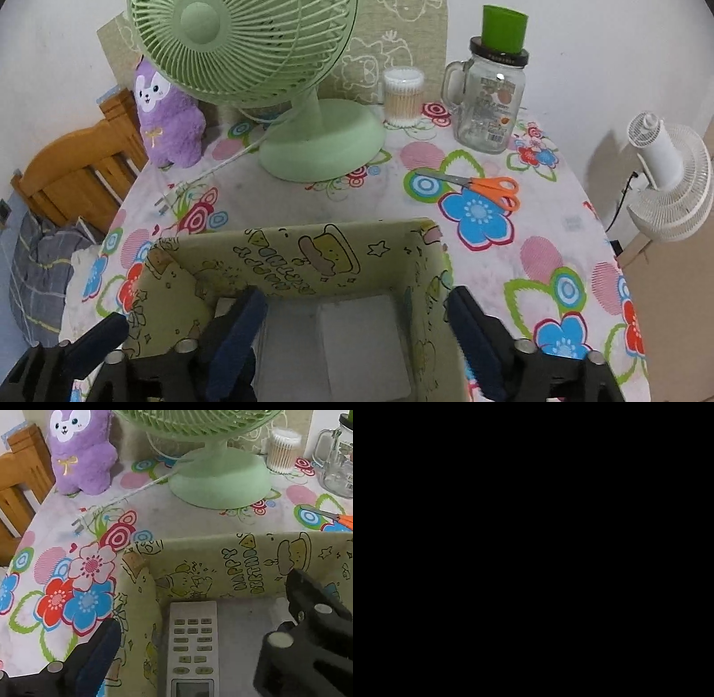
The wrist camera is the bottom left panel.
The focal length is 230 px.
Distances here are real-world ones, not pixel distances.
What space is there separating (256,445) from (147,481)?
23.5 centimetres

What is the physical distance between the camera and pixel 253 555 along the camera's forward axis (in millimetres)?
167

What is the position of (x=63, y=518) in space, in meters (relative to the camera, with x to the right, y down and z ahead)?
(-0.196, -0.061, 0.355)

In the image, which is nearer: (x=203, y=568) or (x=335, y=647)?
(x=335, y=647)

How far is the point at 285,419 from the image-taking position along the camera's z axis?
351mm

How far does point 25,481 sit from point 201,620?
1.667 ft

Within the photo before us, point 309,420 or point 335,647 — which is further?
point 309,420

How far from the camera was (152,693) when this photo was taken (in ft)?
0.495

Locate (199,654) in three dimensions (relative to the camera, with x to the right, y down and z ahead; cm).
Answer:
(1.8, 8.5, 17.6)

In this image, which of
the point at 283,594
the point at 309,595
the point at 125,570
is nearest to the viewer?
the point at 309,595

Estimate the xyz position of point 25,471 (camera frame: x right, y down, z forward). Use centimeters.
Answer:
(-34.8, -18.7, 40.8)

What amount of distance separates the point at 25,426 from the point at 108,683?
50.6cm

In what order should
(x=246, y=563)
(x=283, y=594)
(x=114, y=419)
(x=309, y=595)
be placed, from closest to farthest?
(x=309, y=595), (x=246, y=563), (x=283, y=594), (x=114, y=419)

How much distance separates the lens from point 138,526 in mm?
317

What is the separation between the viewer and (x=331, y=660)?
0.047 m

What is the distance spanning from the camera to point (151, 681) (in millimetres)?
153

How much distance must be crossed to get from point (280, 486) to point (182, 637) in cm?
29.5

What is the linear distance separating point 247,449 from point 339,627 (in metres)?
0.440

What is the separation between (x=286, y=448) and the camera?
0.324m

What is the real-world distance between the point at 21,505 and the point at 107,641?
58.9 centimetres

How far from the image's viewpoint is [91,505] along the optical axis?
0.366m

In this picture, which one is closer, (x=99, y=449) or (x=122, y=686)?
(x=122, y=686)

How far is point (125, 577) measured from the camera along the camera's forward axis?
0.491 ft
